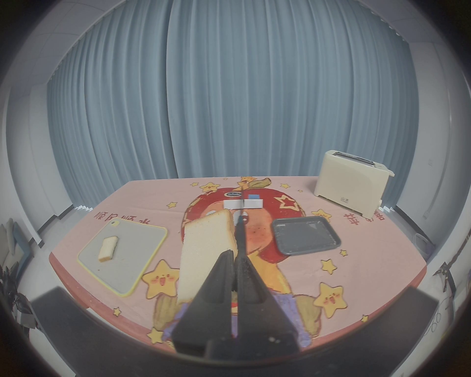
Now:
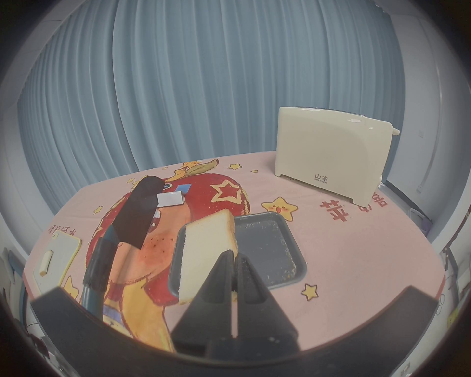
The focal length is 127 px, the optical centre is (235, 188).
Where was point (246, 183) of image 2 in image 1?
[297, 198]
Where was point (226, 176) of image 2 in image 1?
[282, 192]
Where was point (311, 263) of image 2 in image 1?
[342, 242]
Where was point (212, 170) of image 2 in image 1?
[269, 186]
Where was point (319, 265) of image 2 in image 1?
[345, 243]
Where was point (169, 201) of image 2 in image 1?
[252, 205]
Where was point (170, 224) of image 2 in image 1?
[259, 220]
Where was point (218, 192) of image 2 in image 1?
[282, 202]
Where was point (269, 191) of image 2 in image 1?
[313, 204]
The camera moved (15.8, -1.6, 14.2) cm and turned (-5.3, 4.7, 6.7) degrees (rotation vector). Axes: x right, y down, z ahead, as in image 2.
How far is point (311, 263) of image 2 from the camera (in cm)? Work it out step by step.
Same point in image 1: (342, 242)
Lens distortion: too large to triangulate
Estimated depth ≈ 12.9 cm
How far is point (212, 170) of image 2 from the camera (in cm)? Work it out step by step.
Same point in image 1: (269, 186)
Lens distortion: small
Corrected for the turn = (269, 186) rotated by (5.3, -4.7, -6.7) degrees = (257, 171)
Parallax in x = 257 - 212 = 45 px
Pixels from centre = 257 - 235 = 22 px
Depth = (focal length × move right - pixels from centre × move ahead) / parallax = (127 × 15.8 - 22 × 14.2) / 45 = (2006.6 - 312.4) / 45 = 1694.2 / 45 = 37.6 cm
